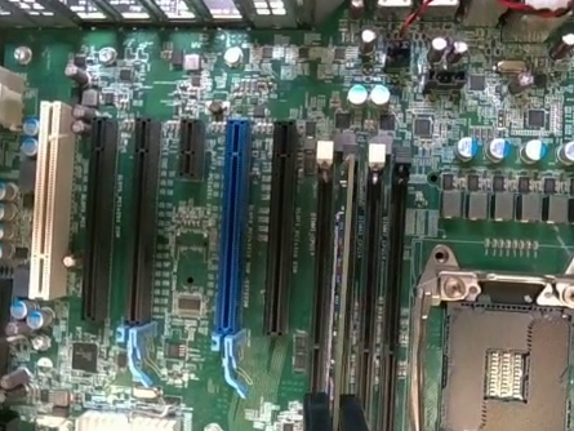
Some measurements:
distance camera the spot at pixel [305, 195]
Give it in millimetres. 220 millimetres
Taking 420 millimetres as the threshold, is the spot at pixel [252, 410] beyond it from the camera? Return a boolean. false
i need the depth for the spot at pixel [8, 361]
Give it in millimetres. 233 millimetres
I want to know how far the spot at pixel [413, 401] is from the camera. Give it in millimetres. 211 millimetres
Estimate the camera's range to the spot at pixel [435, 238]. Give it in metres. 0.213 metres
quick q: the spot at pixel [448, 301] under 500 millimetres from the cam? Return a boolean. true
